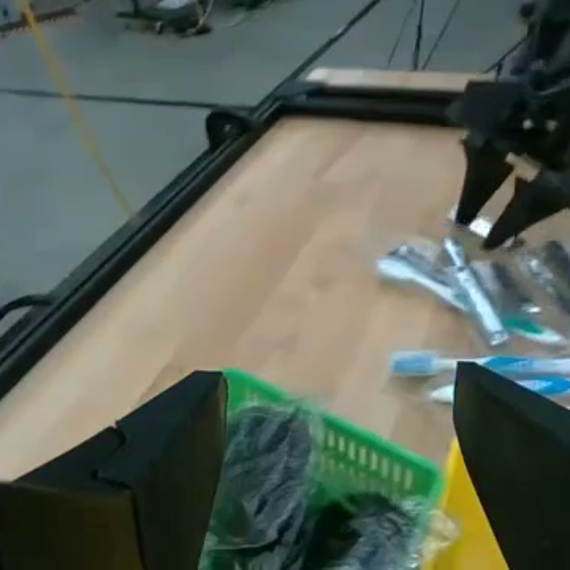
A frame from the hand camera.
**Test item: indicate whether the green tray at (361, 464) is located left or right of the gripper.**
Right.

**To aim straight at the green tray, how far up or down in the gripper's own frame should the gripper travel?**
Down: 138 mm.

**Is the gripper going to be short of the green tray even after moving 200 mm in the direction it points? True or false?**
False.

